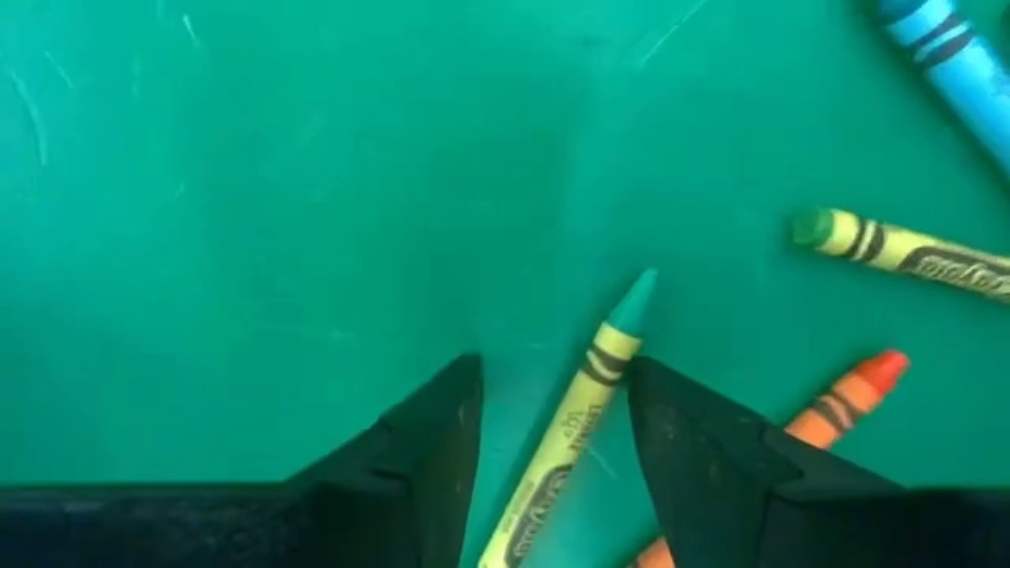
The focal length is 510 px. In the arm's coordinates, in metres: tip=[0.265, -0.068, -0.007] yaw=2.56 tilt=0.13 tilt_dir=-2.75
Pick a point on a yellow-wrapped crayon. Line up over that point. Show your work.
Yellow-wrapped crayon: at (592, 393)
Where the gripper would land: (556, 377)
Error right in the image: about 0.006 m
Error up in the image: about -0.001 m
Image right, in the arm's axes = (cos(yaw), sin(yaw)) = (cos(2.56), sin(2.56)) = (-0.836, 0.549)
Image up, in the arm's axes = (-sin(yaw), cos(yaw)) = (-0.549, -0.836)
Move = error right * image right + error up * image up = 0.006 * (-0.836, 0.549) + (-0.001) * (-0.549, -0.836) = (-0.004, 0.004) m
New position = tip + move = (0.265, -0.068) + (-0.004, 0.004) = (0.261, -0.064) m
Length of the move = sqrt((-0.004)^2 + 0.004^2) = 0.006 m
Lined up to begin with (within 0.02 m)? 0.006 < 0.02, so yes
